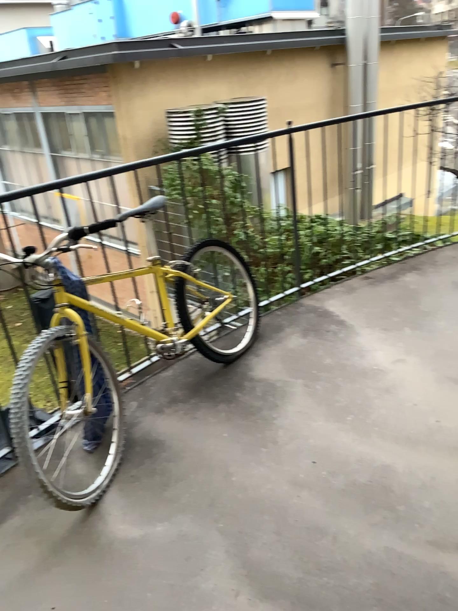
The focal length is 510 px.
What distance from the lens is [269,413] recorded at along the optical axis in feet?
7.15

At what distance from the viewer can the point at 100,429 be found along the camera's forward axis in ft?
6.96

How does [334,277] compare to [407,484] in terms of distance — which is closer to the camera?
[407,484]

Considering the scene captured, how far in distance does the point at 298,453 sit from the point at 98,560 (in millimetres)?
797

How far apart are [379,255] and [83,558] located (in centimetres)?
272

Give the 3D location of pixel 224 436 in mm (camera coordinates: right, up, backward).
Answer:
(-15, -560, -2057)

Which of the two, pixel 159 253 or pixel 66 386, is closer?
pixel 66 386

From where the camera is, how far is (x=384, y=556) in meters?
1.52

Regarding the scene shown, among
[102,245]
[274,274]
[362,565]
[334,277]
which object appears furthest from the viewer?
[334,277]

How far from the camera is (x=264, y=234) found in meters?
2.98

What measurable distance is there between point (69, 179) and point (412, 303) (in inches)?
79.9

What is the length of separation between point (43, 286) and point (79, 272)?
160 mm

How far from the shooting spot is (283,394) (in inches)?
90.4

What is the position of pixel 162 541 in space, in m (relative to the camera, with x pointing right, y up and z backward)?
(-0.21, -0.78, -1.63)

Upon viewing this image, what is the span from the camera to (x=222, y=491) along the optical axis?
1.79 metres

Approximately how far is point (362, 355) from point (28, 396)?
1.56 meters

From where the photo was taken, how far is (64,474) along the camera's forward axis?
191 cm

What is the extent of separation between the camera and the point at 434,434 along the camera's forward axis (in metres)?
1.96

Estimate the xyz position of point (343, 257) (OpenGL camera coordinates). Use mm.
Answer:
(786, 279, -3445)

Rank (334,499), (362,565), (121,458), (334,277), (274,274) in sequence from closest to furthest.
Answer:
(362,565) < (334,499) < (121,458) < (274,274) < (334,277)

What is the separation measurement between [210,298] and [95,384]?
2.71 ft

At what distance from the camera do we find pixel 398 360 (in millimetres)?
2447

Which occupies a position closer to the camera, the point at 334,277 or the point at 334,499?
the point at 334,499
